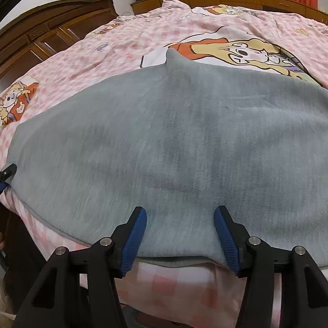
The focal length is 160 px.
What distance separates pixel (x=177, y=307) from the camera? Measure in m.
The depth is 0.078 meters.
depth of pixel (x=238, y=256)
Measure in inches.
Approximately 2.5 inches.
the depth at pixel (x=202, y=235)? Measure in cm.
Pixel (x=202, y=235) sits about 9.7 centimeters away.
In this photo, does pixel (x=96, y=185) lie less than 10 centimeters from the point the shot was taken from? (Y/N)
N
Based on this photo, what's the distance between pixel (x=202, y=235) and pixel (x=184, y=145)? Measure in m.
I get 0.065 meters.
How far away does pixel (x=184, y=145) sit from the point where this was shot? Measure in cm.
Somewhere near 11.9 centimeters.
